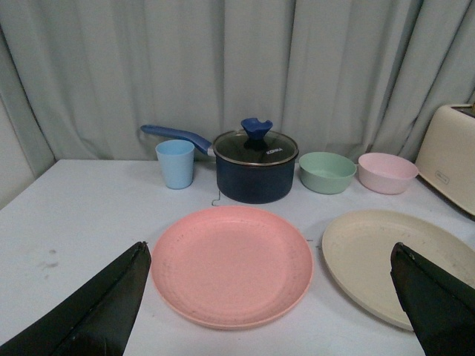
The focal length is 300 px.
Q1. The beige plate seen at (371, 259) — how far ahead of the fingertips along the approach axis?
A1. 246 mm

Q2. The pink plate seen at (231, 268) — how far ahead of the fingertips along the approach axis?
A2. 234 mm

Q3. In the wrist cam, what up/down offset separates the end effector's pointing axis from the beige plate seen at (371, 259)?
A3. 251 mm down

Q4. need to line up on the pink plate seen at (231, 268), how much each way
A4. 16 mm to the left, then 254 mm down

